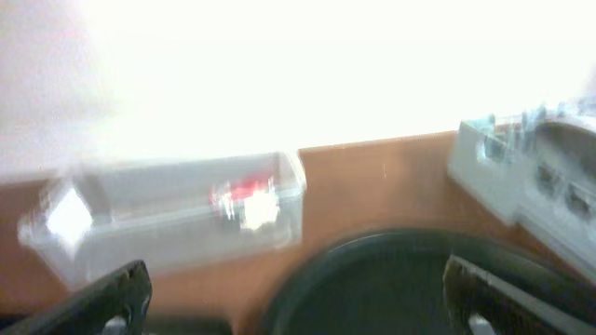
1. Identify the one closer to the camera: the point at (367,144) or the point at (500,291).
The point at (500,291)
2. Identify the one closer to the camera: the point at (529,318) or the point at (187,217).
The point at (529,318)
3. Identify the one closer to the camera: the point at (242,217) or the point at (503,292).
The point at (503,292)
4. Along the viewing direction, how far away is the point at (581,160)? Round it.
Roughly 33 centimeters
